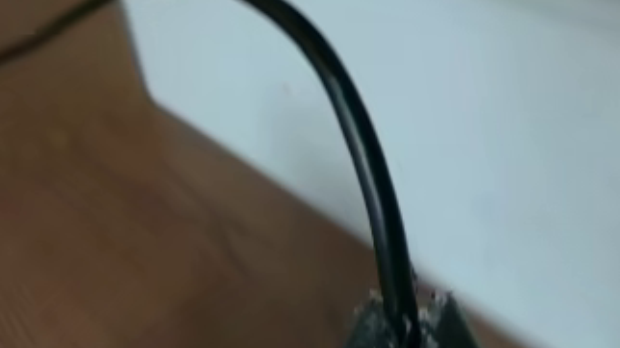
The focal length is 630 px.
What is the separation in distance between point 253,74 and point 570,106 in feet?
1.37

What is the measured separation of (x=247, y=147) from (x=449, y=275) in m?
0.34

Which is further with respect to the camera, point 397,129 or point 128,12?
point 128,12

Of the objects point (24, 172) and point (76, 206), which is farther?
point (24, 172)

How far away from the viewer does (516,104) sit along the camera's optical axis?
1.580ft

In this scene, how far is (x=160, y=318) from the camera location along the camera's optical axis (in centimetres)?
69.5

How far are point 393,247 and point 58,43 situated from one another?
3.007 ft

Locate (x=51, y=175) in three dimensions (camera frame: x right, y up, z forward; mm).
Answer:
(-347, 0, 906)

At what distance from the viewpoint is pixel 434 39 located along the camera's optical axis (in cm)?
51.0

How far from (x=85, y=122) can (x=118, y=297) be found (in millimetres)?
366

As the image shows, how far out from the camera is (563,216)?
0.51 m

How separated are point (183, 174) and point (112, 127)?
0.18 m

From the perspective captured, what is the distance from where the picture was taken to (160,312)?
2.294 feet

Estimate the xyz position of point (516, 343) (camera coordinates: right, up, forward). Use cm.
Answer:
(20.5, -16.8, 60.8)

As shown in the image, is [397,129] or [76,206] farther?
[76,206]

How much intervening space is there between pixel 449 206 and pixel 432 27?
191 millimetres

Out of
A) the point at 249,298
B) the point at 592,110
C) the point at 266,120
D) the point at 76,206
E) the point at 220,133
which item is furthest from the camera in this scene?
the point at 220,133

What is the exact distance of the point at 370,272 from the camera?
0.70m

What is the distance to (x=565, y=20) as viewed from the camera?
0.41 meters

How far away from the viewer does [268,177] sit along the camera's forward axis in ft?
2.77

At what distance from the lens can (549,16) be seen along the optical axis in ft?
1.37

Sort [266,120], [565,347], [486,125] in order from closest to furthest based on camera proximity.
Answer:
[486,125] < [565,347] < [266,120]

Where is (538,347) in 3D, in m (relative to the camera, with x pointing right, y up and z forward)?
(0.225, -0.171, 0.600)
